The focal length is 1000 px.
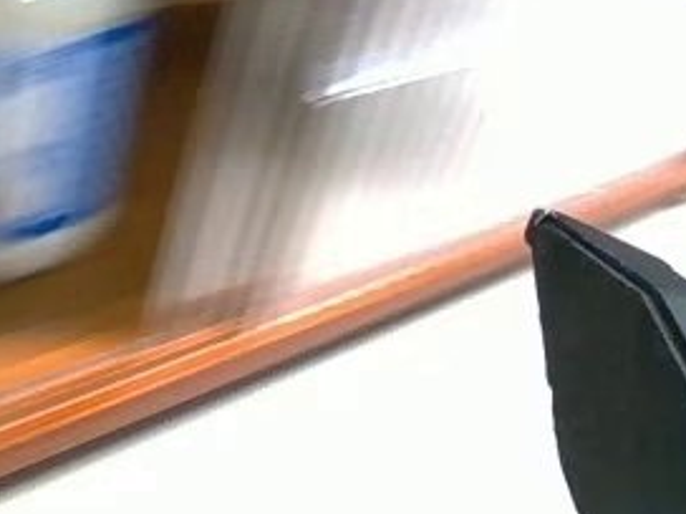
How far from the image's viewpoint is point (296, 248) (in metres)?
0.254

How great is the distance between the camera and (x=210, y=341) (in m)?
0.252

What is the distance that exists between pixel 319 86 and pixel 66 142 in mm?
56

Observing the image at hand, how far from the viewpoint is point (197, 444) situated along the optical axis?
0.799 feet

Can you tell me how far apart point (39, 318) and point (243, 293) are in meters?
0.052

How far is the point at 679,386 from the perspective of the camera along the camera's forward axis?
88mm

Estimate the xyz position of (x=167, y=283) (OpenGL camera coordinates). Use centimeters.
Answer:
(-4.5, -0.7, -25.3)

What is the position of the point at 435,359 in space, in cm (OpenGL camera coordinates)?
(2.4, -2.8, -28.7)

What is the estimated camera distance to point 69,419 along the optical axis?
226 millimetres

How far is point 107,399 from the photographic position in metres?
0.232

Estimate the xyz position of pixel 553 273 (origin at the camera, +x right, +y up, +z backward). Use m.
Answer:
(0.023, -0.001, -0.115)

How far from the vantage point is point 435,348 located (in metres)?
0.290

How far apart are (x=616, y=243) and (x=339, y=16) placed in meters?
0.107

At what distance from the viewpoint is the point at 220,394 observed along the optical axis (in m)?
0.258

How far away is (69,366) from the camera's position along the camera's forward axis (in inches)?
8.98

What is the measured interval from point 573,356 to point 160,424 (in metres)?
0.157
